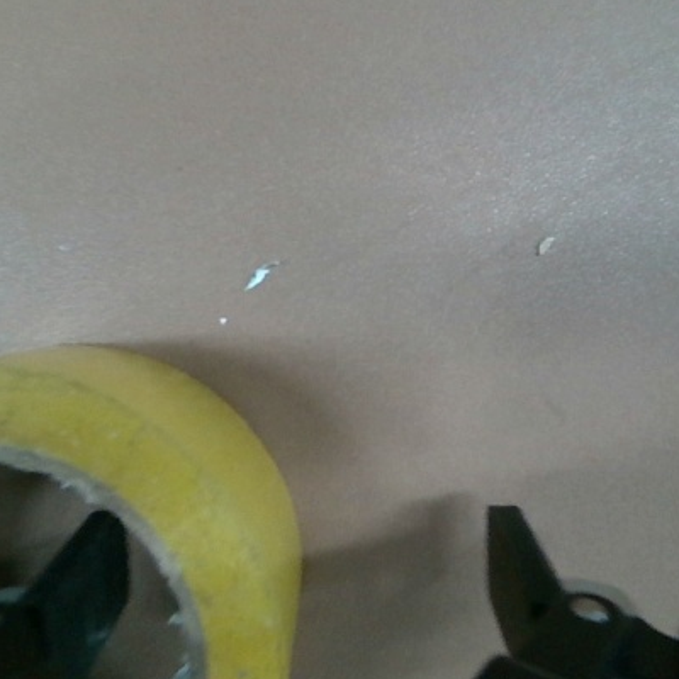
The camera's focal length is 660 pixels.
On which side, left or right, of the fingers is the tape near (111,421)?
left
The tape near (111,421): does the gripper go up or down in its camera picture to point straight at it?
up
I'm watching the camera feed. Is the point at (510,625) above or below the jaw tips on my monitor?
below
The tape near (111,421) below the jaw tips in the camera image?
no
